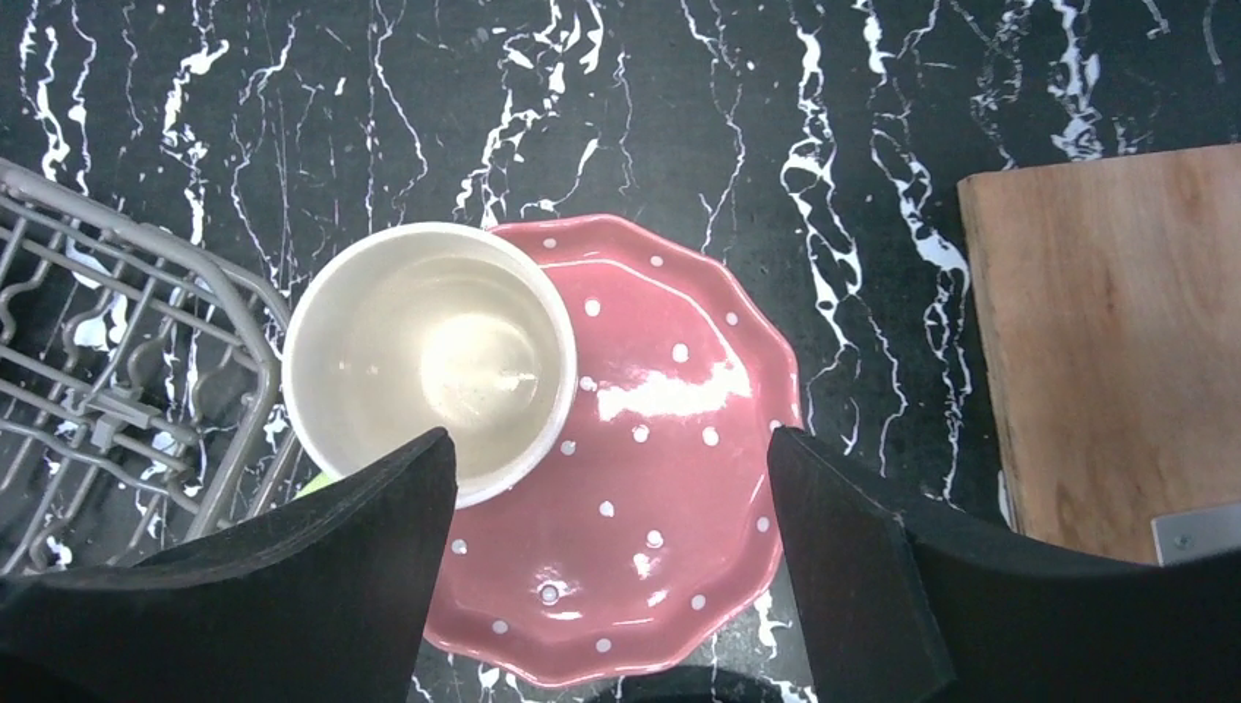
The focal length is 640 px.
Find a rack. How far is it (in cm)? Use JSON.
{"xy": [132, 366], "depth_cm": 26.8}
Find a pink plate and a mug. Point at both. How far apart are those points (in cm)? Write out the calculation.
Pink plate: at (659, 484), depth ≈ 28.0 cm
Mug: at (429, 359), depth ≈ 26.7 cm
Gap in the image plane ≈ 11.2 cm
Depth gap = 28.0 - 26.7 = 1.3 cm
Straight-line distance = √(gap in the image plane² + depth gap²) = √(11.2² + 1.3²) = 11.3 cm
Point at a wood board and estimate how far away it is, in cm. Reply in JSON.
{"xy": [1112, 337], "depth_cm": 30.1}
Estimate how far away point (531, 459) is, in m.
0.18
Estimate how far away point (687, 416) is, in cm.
28.3
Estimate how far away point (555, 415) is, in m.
0.18
